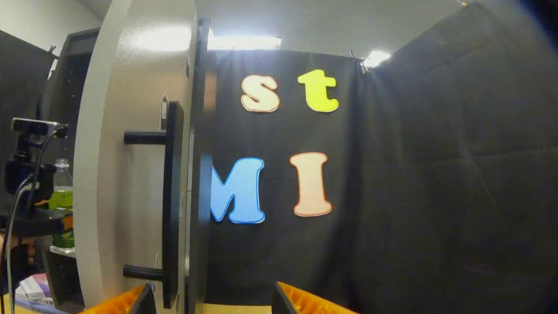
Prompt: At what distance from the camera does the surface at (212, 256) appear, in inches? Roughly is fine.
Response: 33 inches.

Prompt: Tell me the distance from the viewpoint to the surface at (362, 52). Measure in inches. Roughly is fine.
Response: 57 inches.

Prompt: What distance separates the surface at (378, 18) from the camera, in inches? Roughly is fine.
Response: 49 inches.

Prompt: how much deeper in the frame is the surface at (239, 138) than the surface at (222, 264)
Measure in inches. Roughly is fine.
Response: 8 inches.

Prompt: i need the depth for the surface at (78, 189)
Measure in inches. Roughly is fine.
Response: 4 inches.

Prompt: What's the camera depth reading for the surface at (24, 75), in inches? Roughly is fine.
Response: 17 inches.

